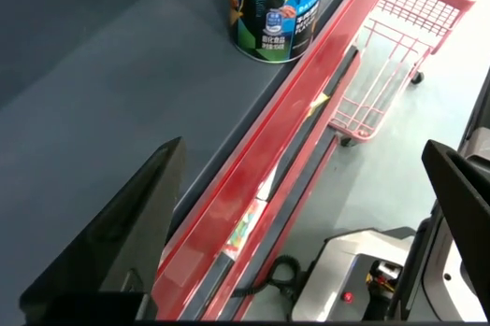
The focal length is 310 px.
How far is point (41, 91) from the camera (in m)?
0.218
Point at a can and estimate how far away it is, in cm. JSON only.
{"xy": [272, 13], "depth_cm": 20.9}
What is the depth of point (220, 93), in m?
0.229
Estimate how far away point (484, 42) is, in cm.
168.4
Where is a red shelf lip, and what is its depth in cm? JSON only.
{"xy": [197, 241], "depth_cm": 18.9}
